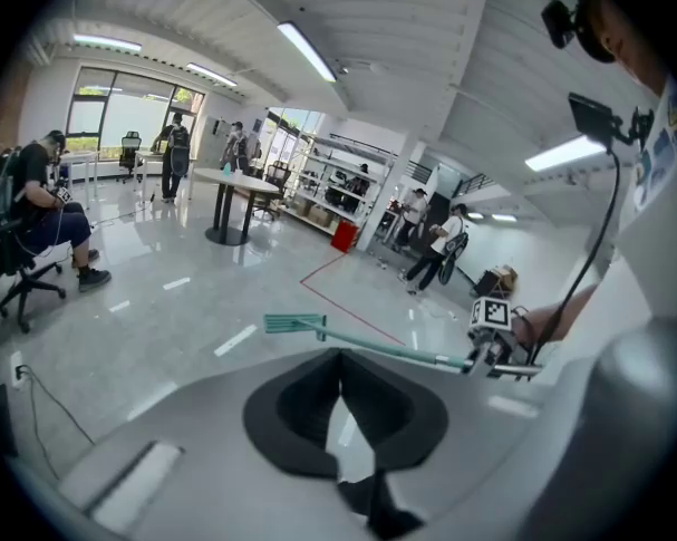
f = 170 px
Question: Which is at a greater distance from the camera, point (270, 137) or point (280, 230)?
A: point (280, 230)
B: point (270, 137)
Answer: B

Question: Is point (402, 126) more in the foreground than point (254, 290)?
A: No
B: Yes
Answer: A

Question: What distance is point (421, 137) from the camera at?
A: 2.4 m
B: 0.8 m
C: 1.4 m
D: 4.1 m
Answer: A

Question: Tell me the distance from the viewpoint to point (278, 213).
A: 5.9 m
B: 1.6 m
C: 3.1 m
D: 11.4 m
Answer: C

